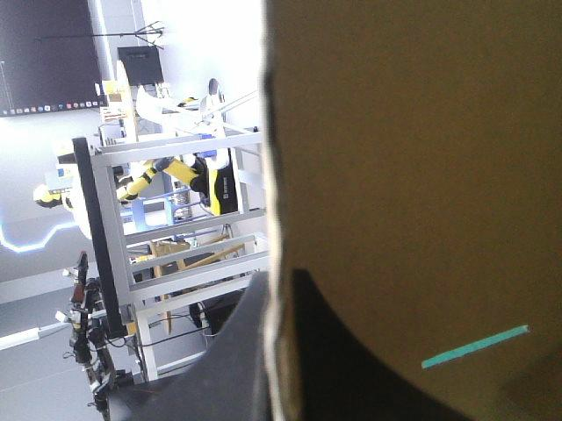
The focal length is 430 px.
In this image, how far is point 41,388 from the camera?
3039 millimetres

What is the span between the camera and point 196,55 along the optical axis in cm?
305.2

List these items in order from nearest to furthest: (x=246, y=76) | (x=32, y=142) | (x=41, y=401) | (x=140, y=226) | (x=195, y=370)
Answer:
(x=195, y=370), (x=246, y=76), (x=41, y=401), (x=140, y=226), (x=32, y=142)

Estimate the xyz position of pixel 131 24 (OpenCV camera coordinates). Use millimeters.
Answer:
(-1525, -1723, 4569)

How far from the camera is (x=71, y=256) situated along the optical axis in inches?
184.81

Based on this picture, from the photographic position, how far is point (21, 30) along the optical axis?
14.029ft

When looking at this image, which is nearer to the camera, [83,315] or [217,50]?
[83,315]

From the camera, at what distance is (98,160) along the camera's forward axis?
1512 mm

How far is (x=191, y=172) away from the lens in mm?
3168

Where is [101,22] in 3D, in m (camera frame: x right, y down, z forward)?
(-1.801, -1.708, 4.486)

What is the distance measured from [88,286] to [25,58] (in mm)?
3300

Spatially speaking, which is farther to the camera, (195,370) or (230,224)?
(230,224)

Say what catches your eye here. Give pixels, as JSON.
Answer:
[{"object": "board", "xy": [413, 175]}]

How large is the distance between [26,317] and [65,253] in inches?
31.43

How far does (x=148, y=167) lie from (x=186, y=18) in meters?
1.13

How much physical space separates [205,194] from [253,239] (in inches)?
23.53

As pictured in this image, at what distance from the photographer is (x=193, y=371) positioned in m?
0.07

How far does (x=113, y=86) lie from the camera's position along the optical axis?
3.13 metres
